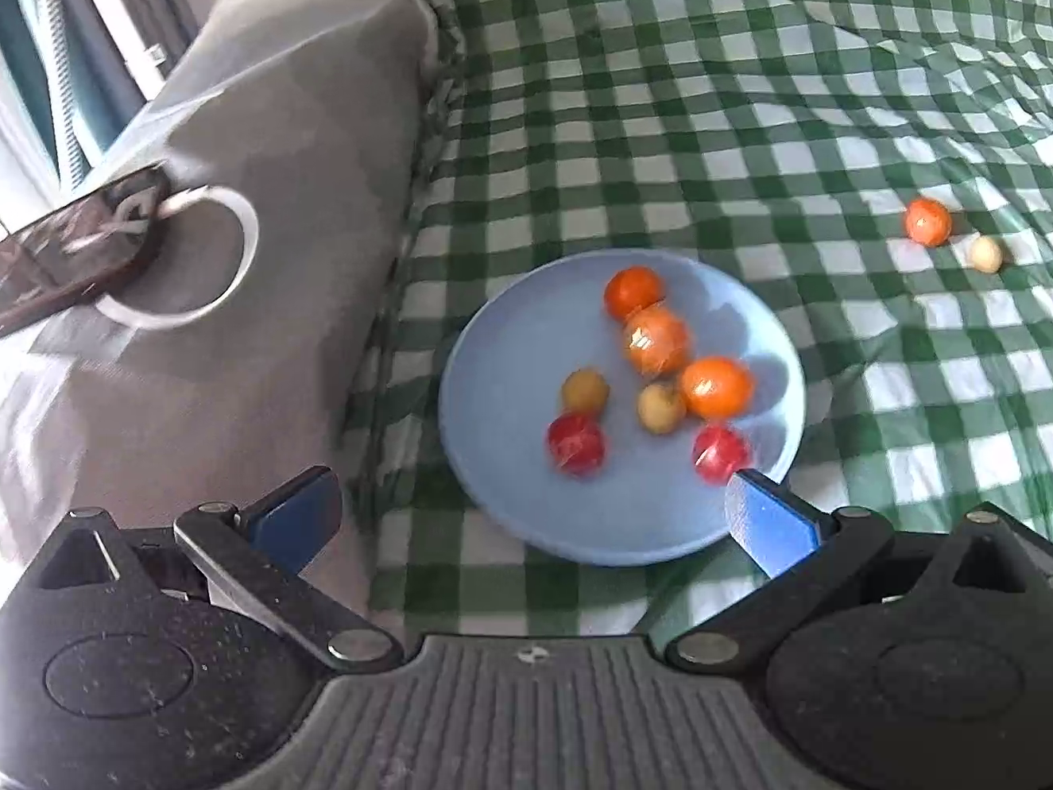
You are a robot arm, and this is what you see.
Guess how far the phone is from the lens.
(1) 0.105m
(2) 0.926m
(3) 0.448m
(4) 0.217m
(4) 0.217m

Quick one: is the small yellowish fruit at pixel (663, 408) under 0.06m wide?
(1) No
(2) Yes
(2) Yes

